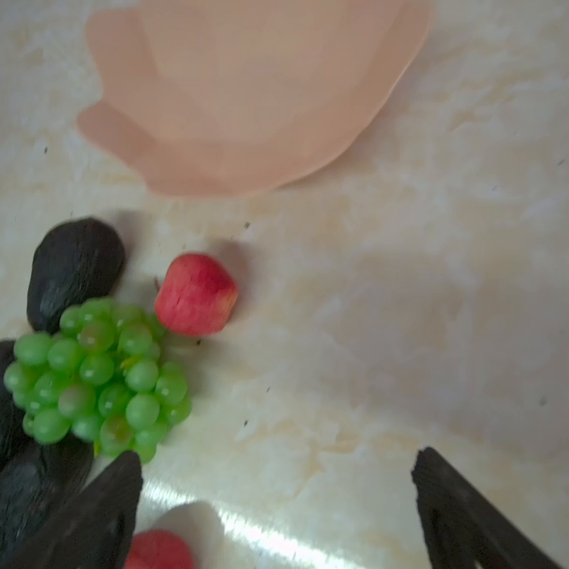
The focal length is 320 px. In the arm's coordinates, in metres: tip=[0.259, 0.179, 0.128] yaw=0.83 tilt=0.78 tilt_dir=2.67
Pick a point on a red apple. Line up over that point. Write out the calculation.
Red apple: pixel (197, 297)
Going straight down, the gripper lands at: (318, 421)
Offset right in the picture: about -0.065 m
Offset up in the picture: about 0.069 m
Picture right, in the arm's axes = (cos(yaw), sin(yaw)) = (cos(0.83), sin(0.83)) = (0.675, 0.738)
Picture up, in the arm's axes = (-sin(yaw), cos(yaw)) = (-0.738, 0.675)
Move = offset right * picture right + offset up * picture up = -0.065 * (0.675, 0.738) + 0.069 * (-0.738, 0.675) = (-0.095, -0.001) m
Goal = tip + move = (0.259, 0.179) + (-0.095, -0.001) = (0.164, 0.178) m
Length of the move = sqrt((-0.095)^2 + (-0.001)^2) = 0.095 m
Lined up before moving (within 0.02 m)? 0.095 >= 0.02, so no
